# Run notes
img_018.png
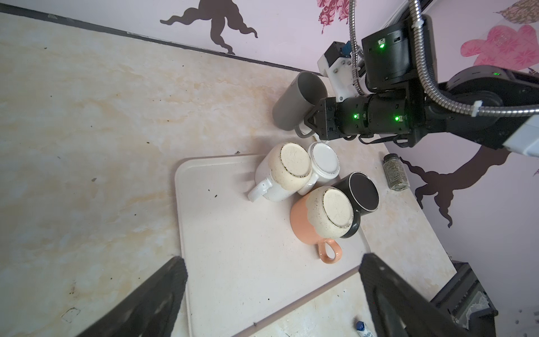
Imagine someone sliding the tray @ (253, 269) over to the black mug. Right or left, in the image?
right
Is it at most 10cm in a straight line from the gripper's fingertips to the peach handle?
No.
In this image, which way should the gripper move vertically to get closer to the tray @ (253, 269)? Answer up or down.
down
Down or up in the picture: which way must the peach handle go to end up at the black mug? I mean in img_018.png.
up
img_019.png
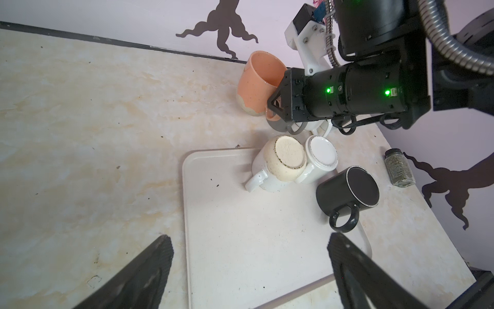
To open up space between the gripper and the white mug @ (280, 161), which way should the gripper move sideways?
left
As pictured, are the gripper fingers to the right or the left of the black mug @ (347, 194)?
left
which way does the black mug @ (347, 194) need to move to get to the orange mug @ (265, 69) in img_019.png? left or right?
left
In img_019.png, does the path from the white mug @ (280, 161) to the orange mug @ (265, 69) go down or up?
up
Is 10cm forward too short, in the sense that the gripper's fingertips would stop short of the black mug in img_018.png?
Yes.
